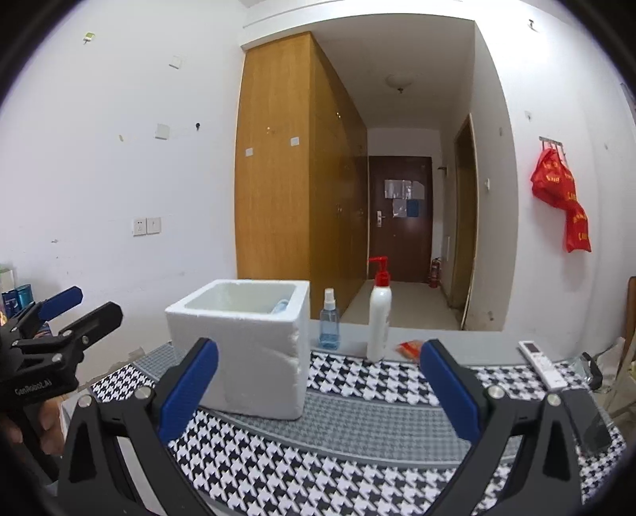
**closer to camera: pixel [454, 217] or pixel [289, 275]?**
Pixel [289, 275]

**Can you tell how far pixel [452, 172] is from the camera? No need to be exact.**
About 257 centimeters

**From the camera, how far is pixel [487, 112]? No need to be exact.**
About 115 centimeters

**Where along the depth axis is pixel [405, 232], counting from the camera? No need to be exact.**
About 369 centimeters

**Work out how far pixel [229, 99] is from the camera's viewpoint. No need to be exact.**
About 139 centimeters

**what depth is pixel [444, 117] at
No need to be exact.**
About 259 centimeters

